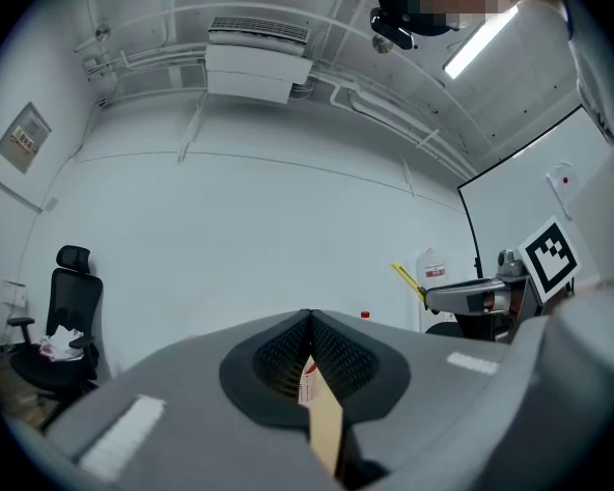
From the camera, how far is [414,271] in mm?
1419

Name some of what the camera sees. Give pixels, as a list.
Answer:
- knife [408,280]

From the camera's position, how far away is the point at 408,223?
1.552 metres

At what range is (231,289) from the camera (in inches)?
35.32

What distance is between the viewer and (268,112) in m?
1.356

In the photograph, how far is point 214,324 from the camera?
0.810 m

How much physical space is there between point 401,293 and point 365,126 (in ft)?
7.243

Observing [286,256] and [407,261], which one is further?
[407,261]

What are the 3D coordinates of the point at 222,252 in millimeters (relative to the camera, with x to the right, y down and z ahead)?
(-539, 50, 927)

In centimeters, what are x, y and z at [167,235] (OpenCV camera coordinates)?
(-92.0, -5.8, 82.7)

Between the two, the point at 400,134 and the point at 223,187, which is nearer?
the point at 223,187

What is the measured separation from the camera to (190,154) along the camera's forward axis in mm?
986

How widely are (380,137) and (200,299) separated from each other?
273.2 cm

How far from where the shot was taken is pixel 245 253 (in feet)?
3.192

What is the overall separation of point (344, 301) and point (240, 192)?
111.2 cm

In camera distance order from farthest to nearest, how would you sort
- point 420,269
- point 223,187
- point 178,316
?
point 420,269, point 223,187, point 178,316

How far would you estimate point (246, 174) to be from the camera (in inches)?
43.31

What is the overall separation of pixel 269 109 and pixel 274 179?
102.5 cm
